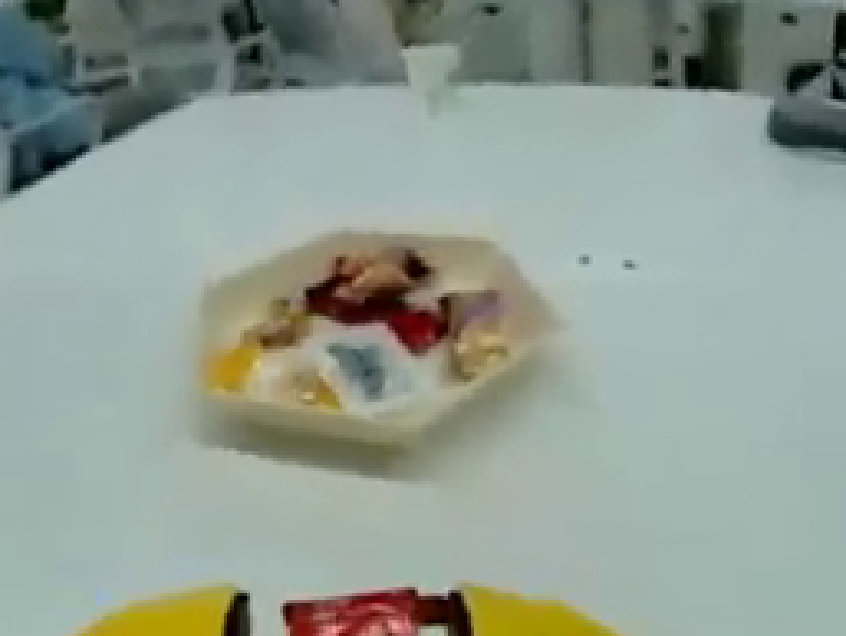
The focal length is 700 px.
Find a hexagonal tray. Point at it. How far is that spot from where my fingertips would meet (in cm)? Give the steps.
Where the fingertips would meet: at (409, 554), depth ~ 12.8 cm
Hexagonal tray: at (465, 261), depth ~ 46.0 cm
Forward = object depth - fingertip depth = 46.0 - 12.8 = 33.2 cm
Right of the fingertips ~ 6.5 cm
Down from the fingertips ~ -6.0 cm
Total distance = sqrt(forward**2 + right**2 + down**2) = sqrt(33.2**2 + 6.5**2 + (-6.0)**2) = 34.4 cm
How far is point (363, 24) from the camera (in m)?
2.254
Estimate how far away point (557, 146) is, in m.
0.732
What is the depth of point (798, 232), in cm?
48.6
